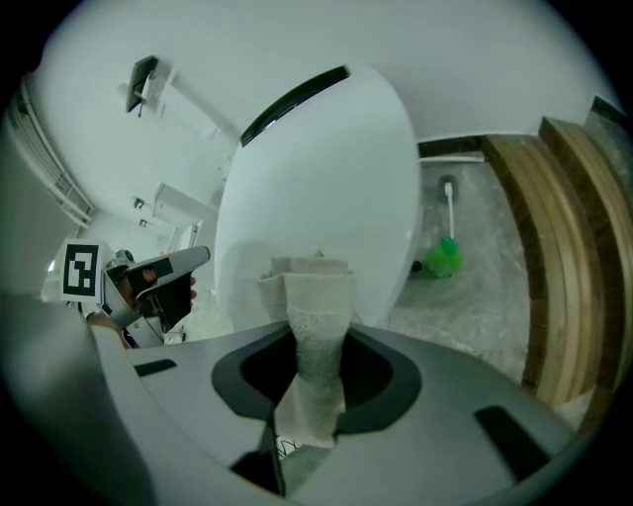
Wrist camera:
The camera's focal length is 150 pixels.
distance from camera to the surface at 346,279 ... 9 cm
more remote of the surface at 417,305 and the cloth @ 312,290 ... the surface at 417,305
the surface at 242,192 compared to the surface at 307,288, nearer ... the surface at 307,288
